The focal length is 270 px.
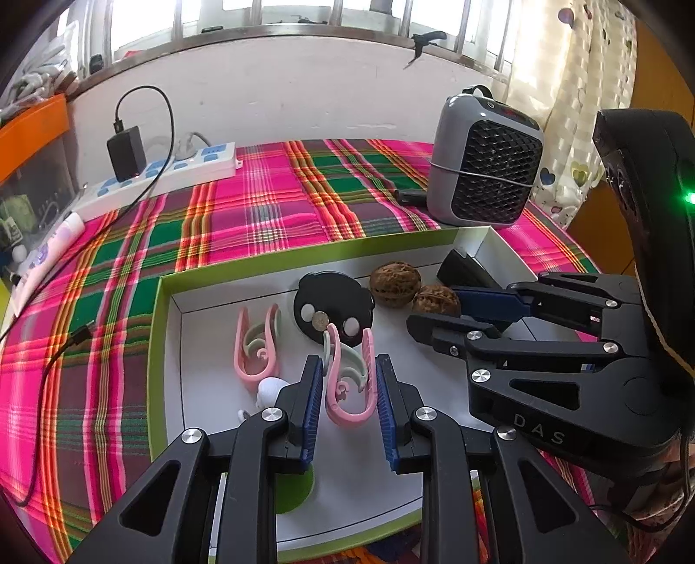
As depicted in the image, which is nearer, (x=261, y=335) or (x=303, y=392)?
(x=303, y=392)

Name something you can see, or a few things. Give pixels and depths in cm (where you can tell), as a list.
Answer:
- pink clip (348, 382)
- white power strip (183, 174): 25.3 cm
- black charger (126, 152)

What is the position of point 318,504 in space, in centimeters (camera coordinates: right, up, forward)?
(-1.3, -9.6, 9.4)

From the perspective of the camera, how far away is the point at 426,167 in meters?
0.35

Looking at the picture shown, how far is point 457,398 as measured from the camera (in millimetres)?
135

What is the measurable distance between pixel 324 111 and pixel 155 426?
0.52m

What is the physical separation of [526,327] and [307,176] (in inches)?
10.87

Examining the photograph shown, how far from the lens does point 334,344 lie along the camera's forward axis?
12.7cm

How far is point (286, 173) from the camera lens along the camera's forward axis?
295mm

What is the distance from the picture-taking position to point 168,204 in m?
0.24

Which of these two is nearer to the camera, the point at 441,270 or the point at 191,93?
the point at 441,270

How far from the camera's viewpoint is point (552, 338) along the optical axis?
150 mm

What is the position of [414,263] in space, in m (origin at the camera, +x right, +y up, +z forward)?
(0.050, 0.023, 0.194)

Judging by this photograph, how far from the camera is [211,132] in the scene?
0.37 metres

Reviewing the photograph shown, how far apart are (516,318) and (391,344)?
7.6 centimetres

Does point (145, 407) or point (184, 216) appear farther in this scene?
point (184, 216)

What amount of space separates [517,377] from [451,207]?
186mm

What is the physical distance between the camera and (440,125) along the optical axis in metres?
0.19
